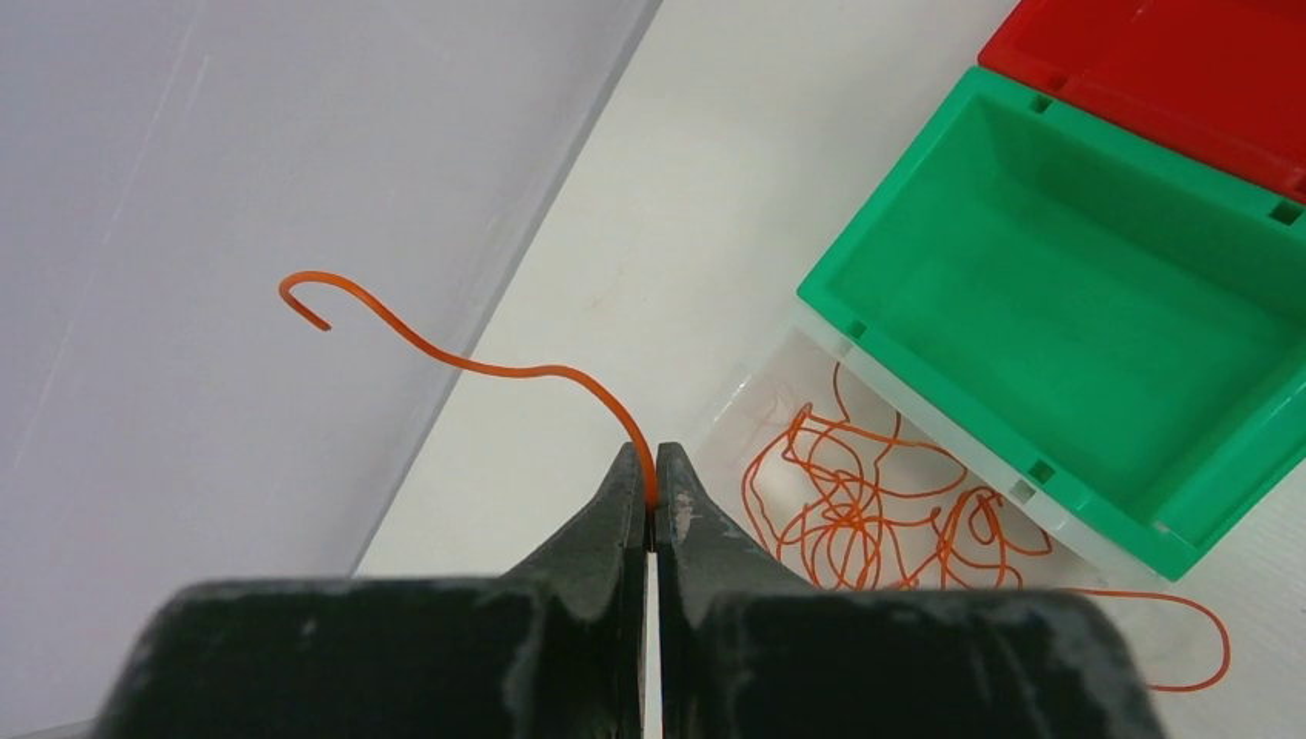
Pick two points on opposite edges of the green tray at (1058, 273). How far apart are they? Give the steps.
Real span ≈ 12.1 cm
Edges: (990, 449), (1210, 168)
Apparent span = √((1210 - 990)² + (449 - 168)²) = 357 px
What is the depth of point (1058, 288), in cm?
31.2
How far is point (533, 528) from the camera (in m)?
0.469
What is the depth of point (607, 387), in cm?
45.2
